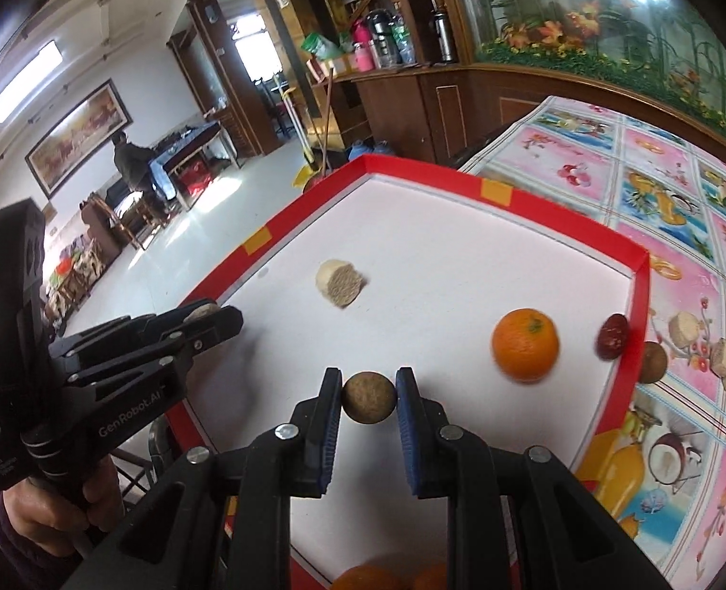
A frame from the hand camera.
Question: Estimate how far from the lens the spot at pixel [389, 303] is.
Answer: 179 mm

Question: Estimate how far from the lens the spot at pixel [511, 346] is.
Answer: 118 mm

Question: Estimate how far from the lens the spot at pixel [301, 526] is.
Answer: 109 mm

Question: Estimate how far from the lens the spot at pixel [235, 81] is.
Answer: 2498 mm

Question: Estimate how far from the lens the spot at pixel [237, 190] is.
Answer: 2691 mm

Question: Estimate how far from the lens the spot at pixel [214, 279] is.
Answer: 208 mm

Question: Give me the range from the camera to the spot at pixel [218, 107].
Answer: 3081 mm

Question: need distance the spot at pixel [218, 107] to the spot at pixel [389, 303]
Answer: 4388 mm

